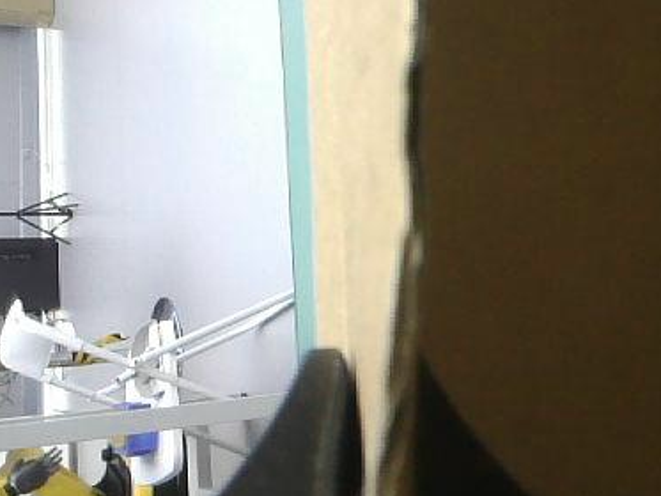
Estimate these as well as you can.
Where along the depth axis is point [126, 298], counting from the camera? A rough figure will do.
3.2 m
Who's farther from the camera here, point [202, 234] or point [2, 112]?
Point [2, 112]
What's the depth of point [289, 466] in this frame? A rough figure will do.
0.1 m
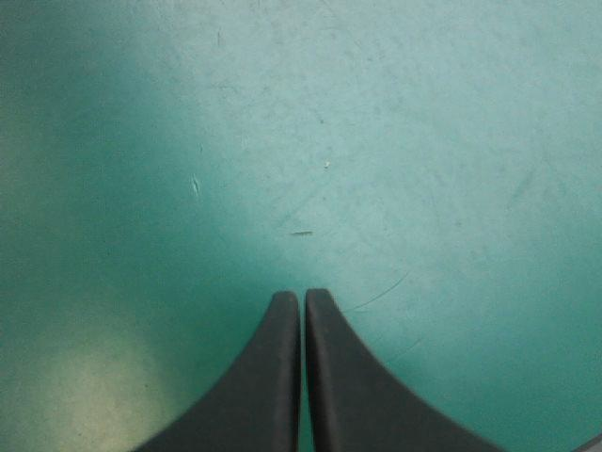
Where along the depth axis is point [255, 72], counting from the camera? A rough figure will do.
0.2 m
Who's farther from the camera here, point [271, 345] or point [295, 278]?
Point [295, 278]
What's the depth of point [261, 20] in this frame? A rough figure will do.
0.2 m
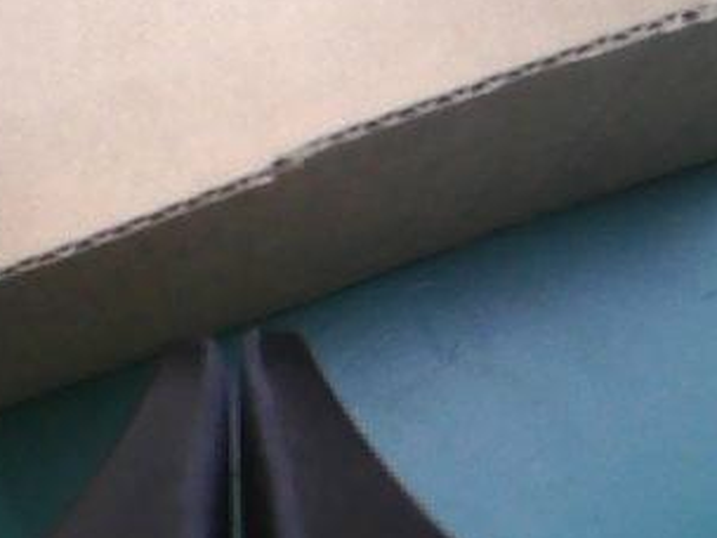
Where along the depth axis is point [201, 97], counting from the camera? A rough figure will do.
0.2 m
Who's farther from the camera here, point [557, 281] or point [20, 329]?
Point [557, 281]
What's the depth of point [107, 48] in this frame? A rough figure will do.
0.2 m
